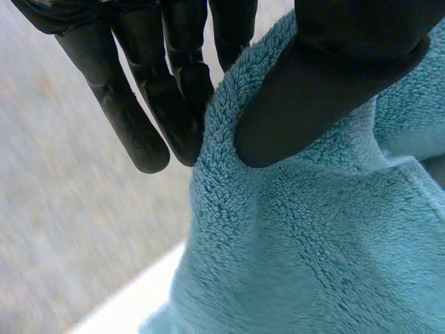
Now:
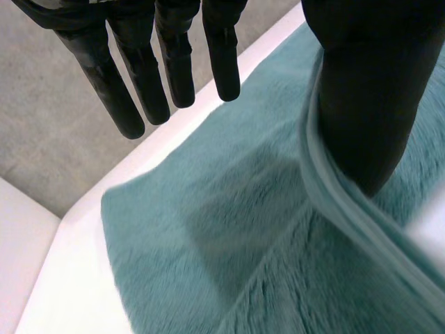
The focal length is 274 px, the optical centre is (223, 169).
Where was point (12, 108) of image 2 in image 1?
[9, 234]
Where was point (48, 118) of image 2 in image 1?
[44, 245]
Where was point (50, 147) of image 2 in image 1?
[38, 277]
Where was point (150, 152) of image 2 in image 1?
[150, 298]
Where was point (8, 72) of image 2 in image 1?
[16, 198]
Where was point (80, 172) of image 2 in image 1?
[64, 309]
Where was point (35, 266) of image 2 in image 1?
out of view
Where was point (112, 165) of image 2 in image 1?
[104, 301]
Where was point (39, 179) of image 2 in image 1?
[14, 316]
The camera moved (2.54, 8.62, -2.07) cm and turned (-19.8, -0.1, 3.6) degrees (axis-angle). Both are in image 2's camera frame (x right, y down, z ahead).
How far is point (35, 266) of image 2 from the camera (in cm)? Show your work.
In image 1: out of view, so can't triangulate
Depth ≈ 42.6 cm
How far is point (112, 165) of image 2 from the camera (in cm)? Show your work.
In image 1: (104, 301)
Lens distortion: small
Corrected for the turn = (104, 301) rotated by (19.8, 0.1, -3.6) degrees = (121, 204)
Shift in y = 204 - 165 = 39 px
Pixels from centre = 204 - 169 = 35 px
Depth = (focal length × move down - pixels from centre × move ahead) / shift = (274 × 8.62 - 35 × (-2.07)) / 39 = (2361.88 - (-72.45)) / 39 = 2434.33 / 39 = 62.4 cm
